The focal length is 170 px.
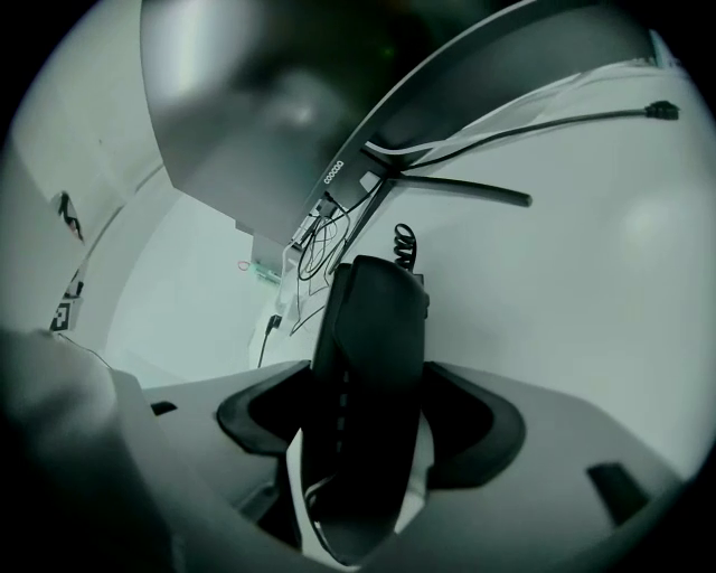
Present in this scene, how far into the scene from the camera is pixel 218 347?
1116mm

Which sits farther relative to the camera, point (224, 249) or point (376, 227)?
point (224, 249)

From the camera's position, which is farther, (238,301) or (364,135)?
(238,301)

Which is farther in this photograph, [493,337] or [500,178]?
[500,178]

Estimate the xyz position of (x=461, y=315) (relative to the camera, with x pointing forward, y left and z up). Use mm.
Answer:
(113, -75, -24)

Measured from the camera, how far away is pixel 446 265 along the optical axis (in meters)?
0.14

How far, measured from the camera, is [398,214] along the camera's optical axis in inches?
8.98

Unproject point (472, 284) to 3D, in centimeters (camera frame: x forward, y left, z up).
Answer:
(11.4, -8.5, -0.2)

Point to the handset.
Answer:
(375, 325)

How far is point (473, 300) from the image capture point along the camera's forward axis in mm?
110

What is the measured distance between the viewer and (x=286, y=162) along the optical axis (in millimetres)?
193

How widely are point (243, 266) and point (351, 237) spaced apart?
1.04 meters

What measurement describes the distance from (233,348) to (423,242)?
1.66m

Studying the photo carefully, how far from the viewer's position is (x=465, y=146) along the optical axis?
0.531ft

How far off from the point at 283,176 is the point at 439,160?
0.759ft

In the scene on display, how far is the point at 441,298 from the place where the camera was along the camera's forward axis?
5.21 inches

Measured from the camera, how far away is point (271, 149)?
0.17m

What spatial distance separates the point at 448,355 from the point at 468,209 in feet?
0.43
